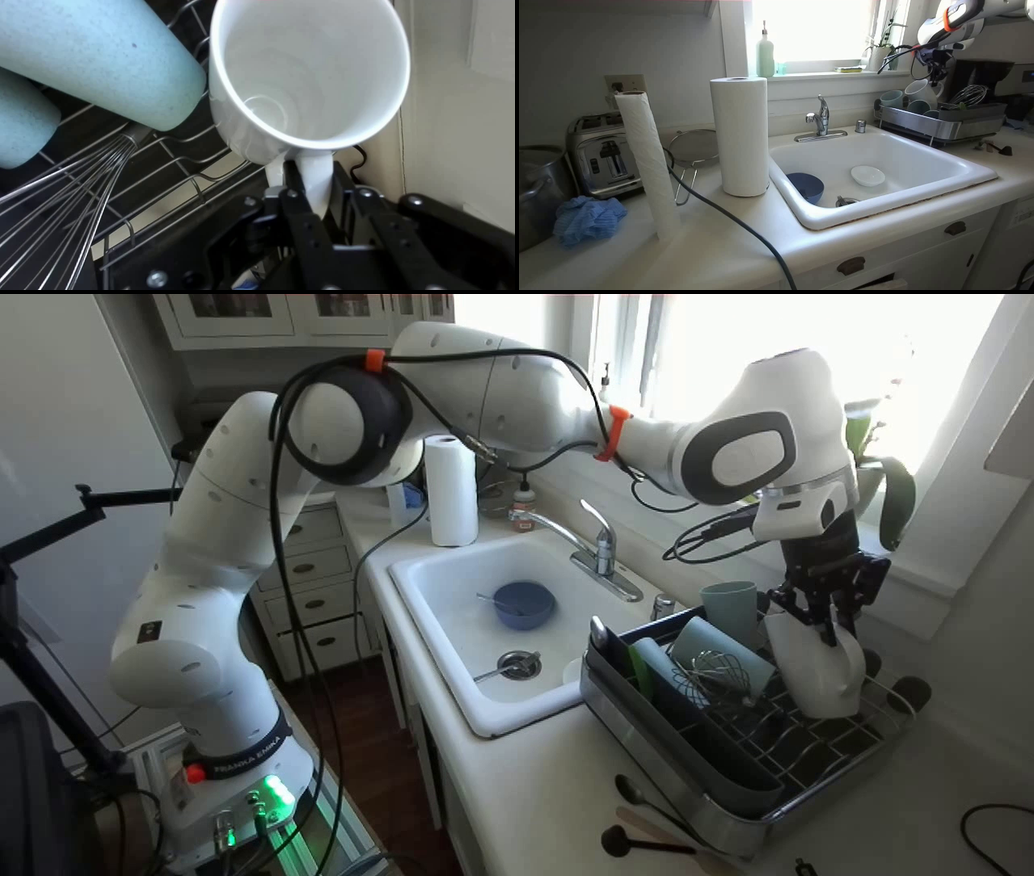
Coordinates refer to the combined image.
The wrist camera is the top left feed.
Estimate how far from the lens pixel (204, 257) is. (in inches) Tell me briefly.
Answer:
Seen from the camera, pixel (204, 257) lies at a depth of 3.5 inches.
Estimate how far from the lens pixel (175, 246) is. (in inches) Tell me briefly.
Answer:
Seen from the camera, pixel (175, 246) lies at a depth of 3.7 inches.
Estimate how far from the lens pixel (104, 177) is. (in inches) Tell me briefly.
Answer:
Seen from the camera, pixel (104, 177) lies at a depth of 11.7 inches.
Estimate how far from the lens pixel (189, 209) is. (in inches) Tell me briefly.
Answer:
Seen from the camera, pixel (189, 209) lies at a depth of 12.9 inches.
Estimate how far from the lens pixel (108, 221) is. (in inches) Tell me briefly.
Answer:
Seen from the camera, pixel (108, 221) lies at a depth of 12.8 inches.
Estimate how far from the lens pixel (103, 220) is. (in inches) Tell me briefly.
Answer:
Seen from the camera, pixel (103, 220) lies at a depth of 12.7 inches.
